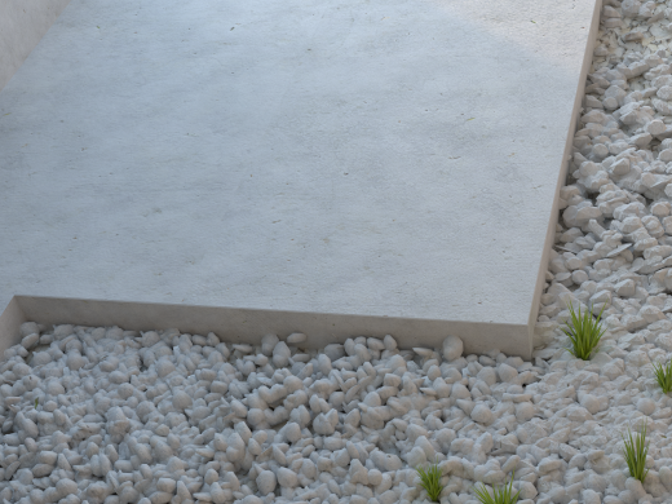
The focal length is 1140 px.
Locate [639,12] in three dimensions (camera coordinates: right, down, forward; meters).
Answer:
(0.85, -0.67, 3.27)

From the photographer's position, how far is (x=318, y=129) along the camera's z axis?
9.71ft

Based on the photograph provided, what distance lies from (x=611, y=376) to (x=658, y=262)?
0.33 metres

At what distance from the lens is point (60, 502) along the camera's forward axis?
2234 millimetres

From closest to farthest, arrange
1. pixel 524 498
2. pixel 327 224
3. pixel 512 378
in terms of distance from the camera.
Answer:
pixel 524 498 → pixel 512 378 → pixel 327 224

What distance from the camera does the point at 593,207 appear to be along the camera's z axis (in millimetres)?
2614

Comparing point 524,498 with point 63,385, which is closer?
point 524,498

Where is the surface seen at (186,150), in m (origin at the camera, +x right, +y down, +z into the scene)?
(-0.38, -0.26, 2.99)

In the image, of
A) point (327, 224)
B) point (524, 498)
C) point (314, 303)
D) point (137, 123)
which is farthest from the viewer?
point (137, 123)

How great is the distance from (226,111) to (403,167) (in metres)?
0.58

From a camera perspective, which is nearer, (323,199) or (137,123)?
(323,199)

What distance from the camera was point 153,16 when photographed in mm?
3564

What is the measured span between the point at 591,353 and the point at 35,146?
1.63 meters

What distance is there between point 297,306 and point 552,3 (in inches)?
50.7

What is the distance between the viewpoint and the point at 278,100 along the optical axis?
309 centimetres

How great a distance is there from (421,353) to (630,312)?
450 mm

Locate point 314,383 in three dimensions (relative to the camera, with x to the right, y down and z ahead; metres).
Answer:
(-0.04, 0.27, 2.35)

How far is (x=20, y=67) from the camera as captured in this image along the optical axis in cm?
347

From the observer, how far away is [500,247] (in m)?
2.50

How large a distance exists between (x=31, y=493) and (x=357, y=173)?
3.54 ft

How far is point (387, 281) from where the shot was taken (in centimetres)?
248

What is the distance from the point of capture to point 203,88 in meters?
3.20

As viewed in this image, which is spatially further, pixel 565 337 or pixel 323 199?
pixel 323 199
